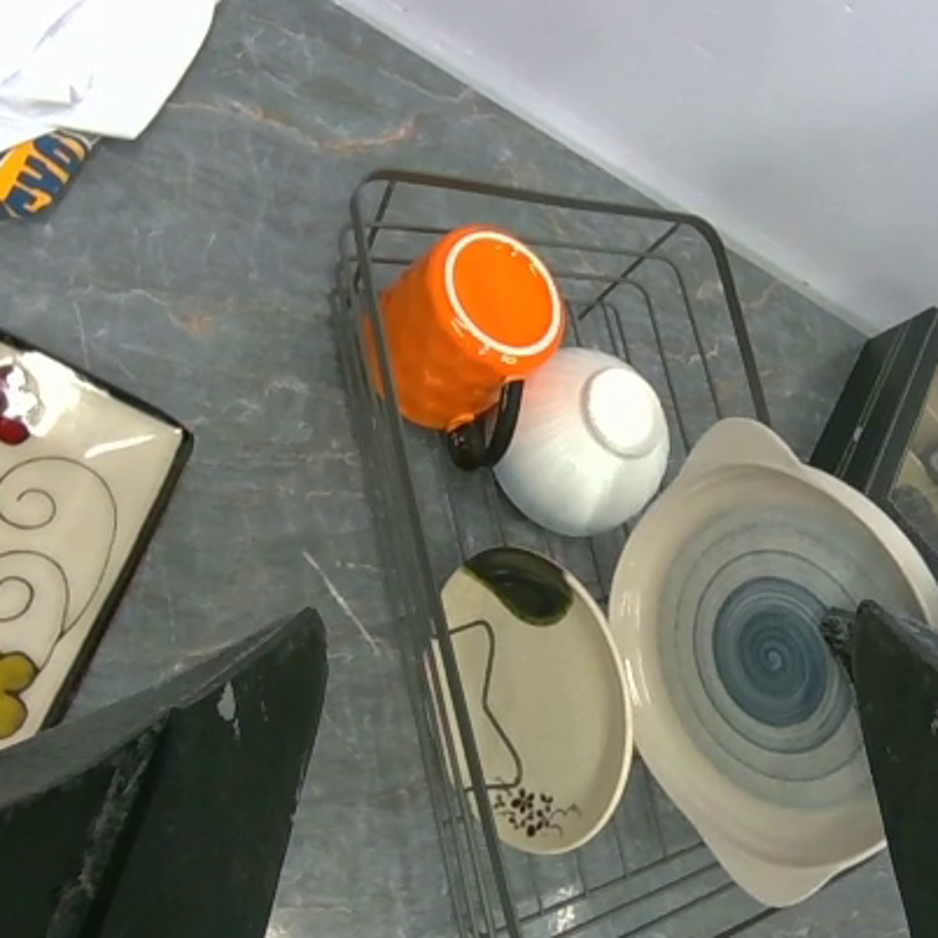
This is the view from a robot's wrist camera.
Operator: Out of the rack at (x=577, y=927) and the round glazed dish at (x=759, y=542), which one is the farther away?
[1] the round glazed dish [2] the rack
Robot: 2
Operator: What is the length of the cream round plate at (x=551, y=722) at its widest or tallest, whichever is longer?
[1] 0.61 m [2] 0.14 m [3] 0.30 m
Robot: 2
